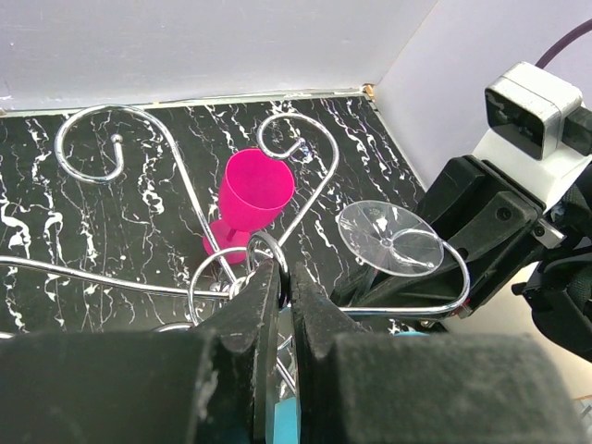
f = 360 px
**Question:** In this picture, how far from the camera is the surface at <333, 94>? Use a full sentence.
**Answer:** The range from the camera to the surface at <333, 94> is 81.6 cm.

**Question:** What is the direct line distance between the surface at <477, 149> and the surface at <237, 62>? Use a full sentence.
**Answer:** The estimated distance from the surface at <237, 62> to the surface at <477, 149> is 52.7 cm.

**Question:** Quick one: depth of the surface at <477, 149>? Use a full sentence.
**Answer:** From where the picture was taken, the surface at <477, 149> is about 24.1 cm away.

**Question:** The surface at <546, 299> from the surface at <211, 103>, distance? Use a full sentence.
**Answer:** The straight-line distance between the surface at <546, 299> and the surface at <211, 103> is 59.3 cm.

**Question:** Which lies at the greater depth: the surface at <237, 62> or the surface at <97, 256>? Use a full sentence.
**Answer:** For the surface at <237, 62> versus the surface at <97, 256>, the deeper object is the surface at <237, 62>.

